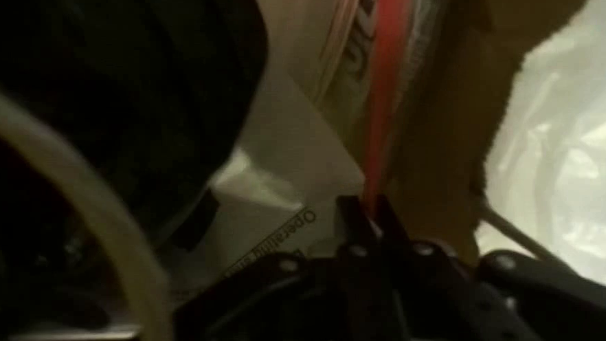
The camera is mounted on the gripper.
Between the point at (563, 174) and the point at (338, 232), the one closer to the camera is the point at (338, 232).
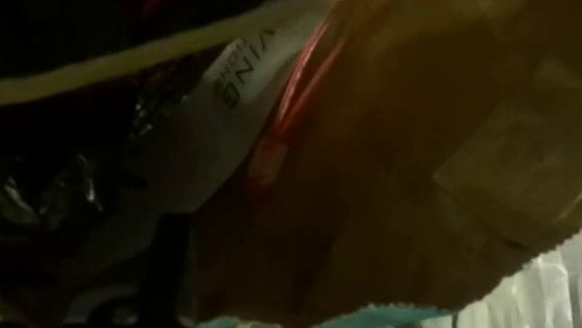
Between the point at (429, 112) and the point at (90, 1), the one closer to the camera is the point at (90, 1).
